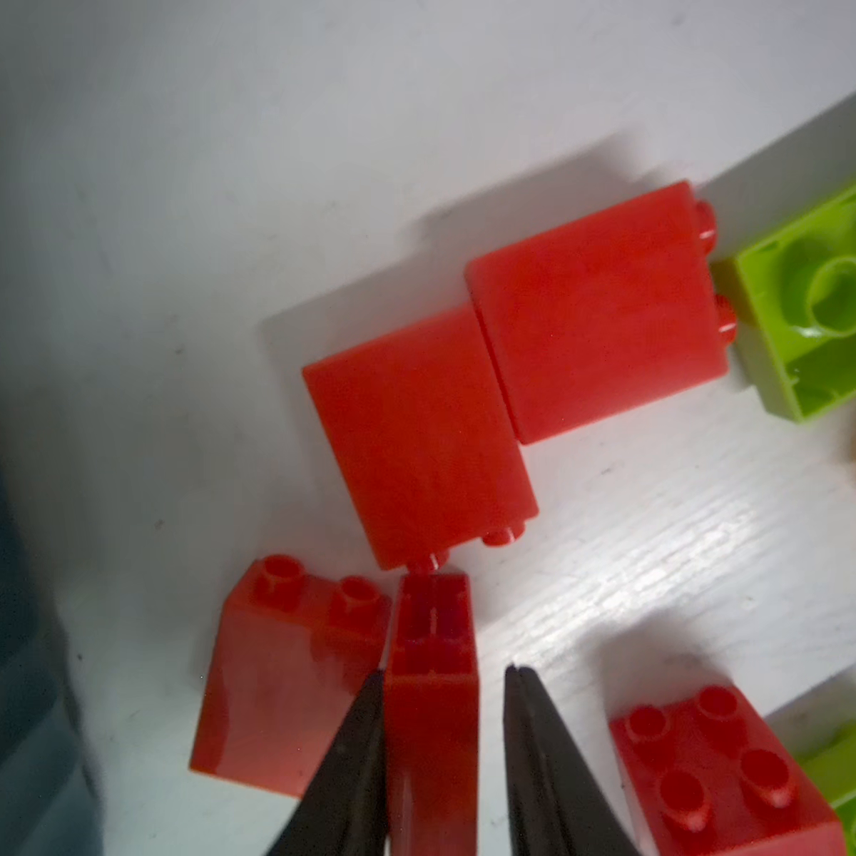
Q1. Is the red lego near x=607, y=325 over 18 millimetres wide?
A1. Yep

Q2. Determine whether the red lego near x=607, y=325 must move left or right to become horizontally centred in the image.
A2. left

